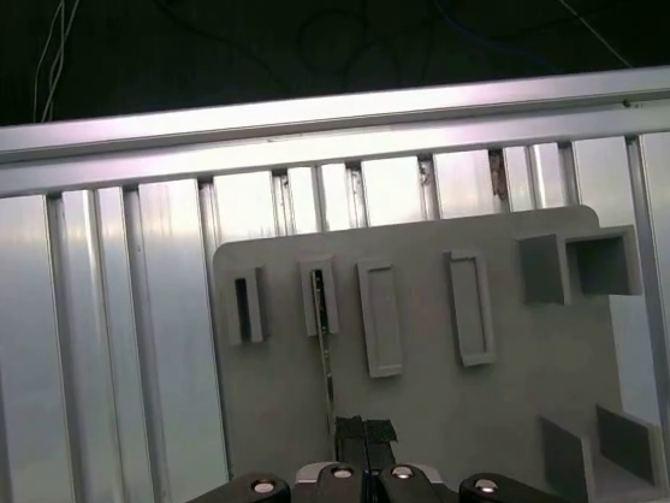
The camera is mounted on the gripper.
Point [640, 330] sits 0.262 metres from the camera.
The distance from the camera to point [129, 418] is 0.245 metres.
The estimated distance from point [600, 455] to point [640, 330] is 0.072 metres.
From the viewpoint of this photo, point [600, 455] is 0.248 metres away.
The range from the camera to point [463, 40] is 1.128 metres.
Comparing how far point [231, 159] and point [78, 35] are from the camera, the nearer is point [231, 159].
The depth of point [527, 100] is 0.265 metres.
